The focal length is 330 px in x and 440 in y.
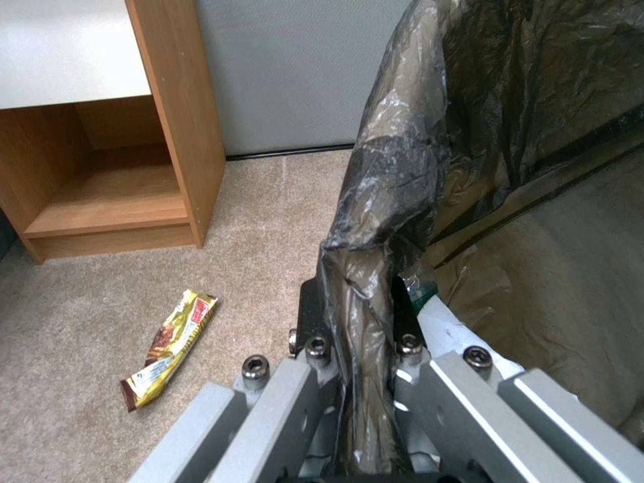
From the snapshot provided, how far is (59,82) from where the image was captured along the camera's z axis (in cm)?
49.8

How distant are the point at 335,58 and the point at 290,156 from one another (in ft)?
0.677

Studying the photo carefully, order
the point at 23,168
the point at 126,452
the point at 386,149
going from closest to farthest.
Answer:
the point at 386,149 < the point at 126,452 < the point at 23,168

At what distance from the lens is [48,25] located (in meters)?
0.458

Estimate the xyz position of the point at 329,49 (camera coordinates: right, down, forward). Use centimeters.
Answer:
(1.9, -31.7, 71.7)

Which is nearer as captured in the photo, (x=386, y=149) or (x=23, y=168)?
(x=386, y=149)

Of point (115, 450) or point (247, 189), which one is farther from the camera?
point (247, 189)

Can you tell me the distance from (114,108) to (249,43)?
36.2 cm

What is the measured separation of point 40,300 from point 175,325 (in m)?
0.291

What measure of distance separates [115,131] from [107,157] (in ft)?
0.188

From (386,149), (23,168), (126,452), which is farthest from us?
(23,168)

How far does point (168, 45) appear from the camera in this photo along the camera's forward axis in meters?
0.546

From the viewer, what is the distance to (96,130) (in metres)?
0.800

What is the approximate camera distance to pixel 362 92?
77.5cm

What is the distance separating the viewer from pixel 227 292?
589 mm

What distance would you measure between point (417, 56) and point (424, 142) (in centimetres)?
2.7

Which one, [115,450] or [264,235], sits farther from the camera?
[264,235]

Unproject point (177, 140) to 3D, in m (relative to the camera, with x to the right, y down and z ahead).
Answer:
(-0.249, -0.134, 0.569)

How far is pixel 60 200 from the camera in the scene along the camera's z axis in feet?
2.275

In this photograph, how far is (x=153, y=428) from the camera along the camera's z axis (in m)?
0.452

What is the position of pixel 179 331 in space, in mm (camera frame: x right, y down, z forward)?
(-227, 106, 525)

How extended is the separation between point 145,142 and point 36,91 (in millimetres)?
304

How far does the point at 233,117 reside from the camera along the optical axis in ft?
2.607
